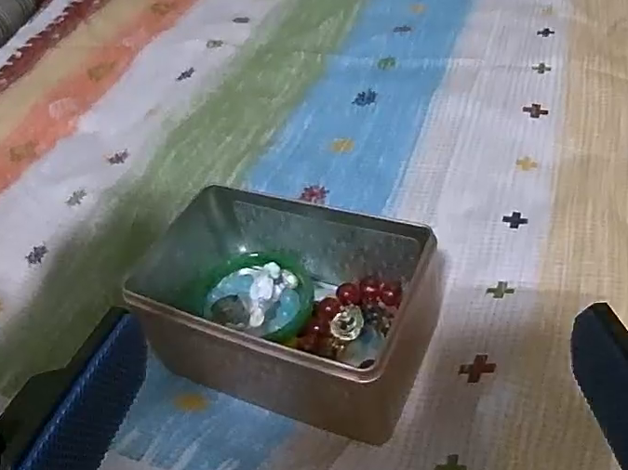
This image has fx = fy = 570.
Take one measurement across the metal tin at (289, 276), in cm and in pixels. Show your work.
Actual size: about 11.1 cm
Edges: (245, 399), (316, 204)
Size in the image = sqrt((316 - 245)^2 + (399 - 204)^2) = 208 px
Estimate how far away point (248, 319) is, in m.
0.320
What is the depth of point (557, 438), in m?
0.240
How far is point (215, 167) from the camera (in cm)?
43.4
